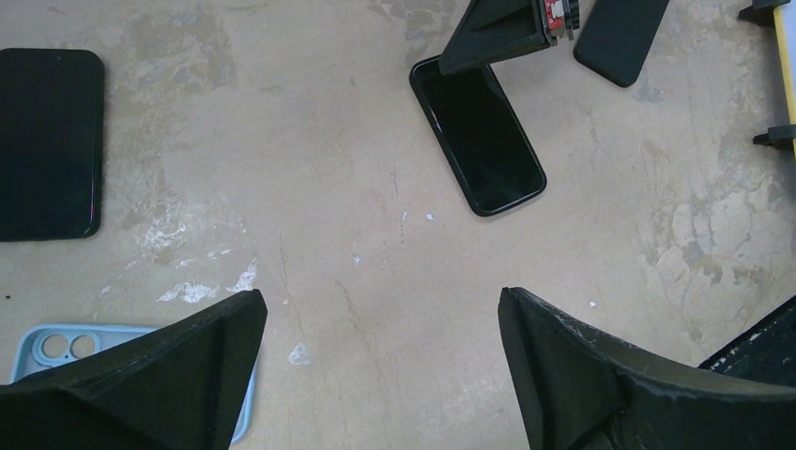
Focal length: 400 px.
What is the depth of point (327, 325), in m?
0.312
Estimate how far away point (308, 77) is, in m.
0.347
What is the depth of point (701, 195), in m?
0.400
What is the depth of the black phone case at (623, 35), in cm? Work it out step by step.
Actual span ≈ 7.1 cm
Edges: (587, 20), (650, 46)
Span in the image = √((650 − 587)² + (46 − 20)²) = 68 px
Distance from the camera = focal length × actual span ÷ span in the image = 400 × 7.1 ÷ 68 = 41.8 cm
